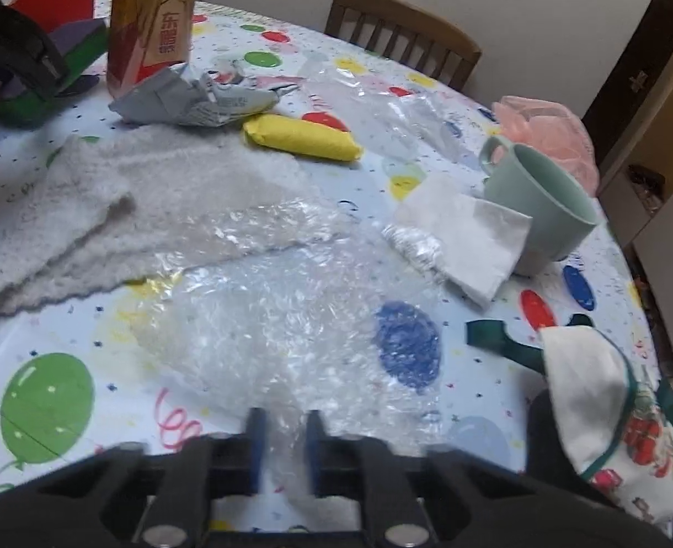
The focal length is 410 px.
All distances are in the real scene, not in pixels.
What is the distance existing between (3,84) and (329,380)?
0.312 metres

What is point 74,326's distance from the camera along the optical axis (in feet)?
0.517

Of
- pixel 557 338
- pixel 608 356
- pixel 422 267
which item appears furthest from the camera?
pixel 422 267

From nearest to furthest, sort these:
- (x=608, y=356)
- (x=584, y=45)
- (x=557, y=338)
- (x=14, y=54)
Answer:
(x=14, y=54) < (x=608, y=356) < (x=557, y=338) < (x=584, y=45)

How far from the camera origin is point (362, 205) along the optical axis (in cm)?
28.3

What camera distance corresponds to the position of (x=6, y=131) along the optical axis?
227 millimetres

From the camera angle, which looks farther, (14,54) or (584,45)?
(584,45)

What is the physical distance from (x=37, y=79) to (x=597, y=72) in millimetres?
1371

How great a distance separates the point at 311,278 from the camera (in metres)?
0.219

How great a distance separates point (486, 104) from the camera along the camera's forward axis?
3.801 feet

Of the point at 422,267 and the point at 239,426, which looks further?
the point at 422,267

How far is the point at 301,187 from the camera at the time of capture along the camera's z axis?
0.267 meters

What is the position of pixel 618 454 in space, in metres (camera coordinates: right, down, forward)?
(0.148, 0.085, 0.160)

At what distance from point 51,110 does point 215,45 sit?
22.7 cm

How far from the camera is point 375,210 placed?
285 millimetres

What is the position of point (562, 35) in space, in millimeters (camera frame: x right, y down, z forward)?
(683, -719, 932)

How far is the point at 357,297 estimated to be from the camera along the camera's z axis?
0.223 m

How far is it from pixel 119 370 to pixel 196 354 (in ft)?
0.114

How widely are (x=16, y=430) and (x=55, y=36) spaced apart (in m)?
0.302

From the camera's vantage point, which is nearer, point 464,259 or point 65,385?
point 65,385

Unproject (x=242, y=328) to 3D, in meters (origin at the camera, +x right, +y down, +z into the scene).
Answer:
(-0.041, 0.024, 0.177)

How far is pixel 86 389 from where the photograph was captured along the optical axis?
0.142 meters

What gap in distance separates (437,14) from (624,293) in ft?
3.272
